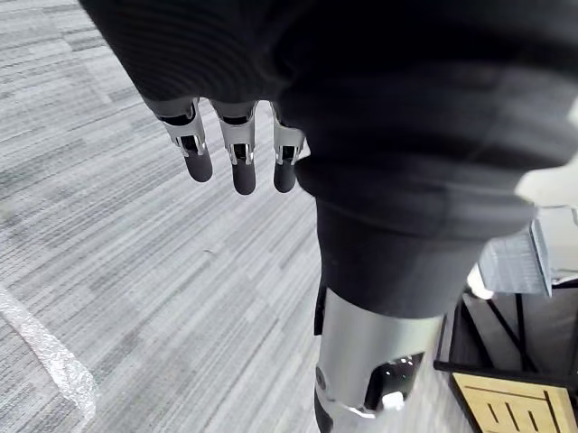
does pixel 525,198 sit closer to the lens than pixel 294,272 does
Answer: yes
Which has more distance from the camera: pixel 565,42 or pixel 298,214?
Answer: Pixel 298,214, it's more distant.
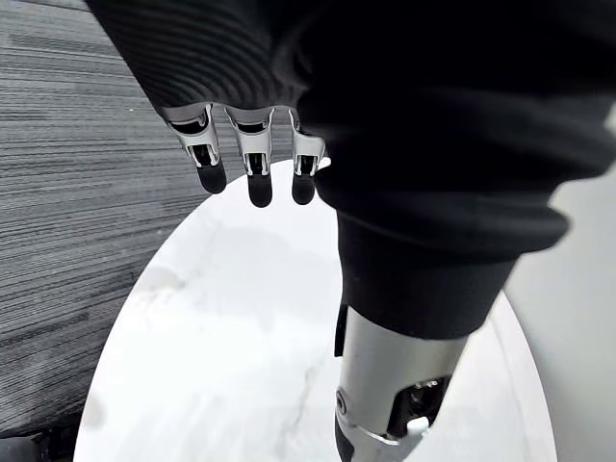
does pixel 535,320 sit closer to the lens than pixel 254,42 does
Answer: no
Which has more distance from the camera: pixel 226,31 or pixel 140,187?
Answer: Pixel 140,187, it's more distant.
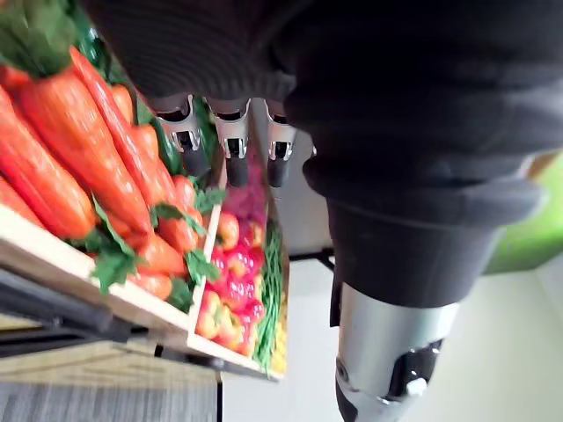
does pixel 360,127 sit closer to the lens than pixel 184,128 does
Answer: yes
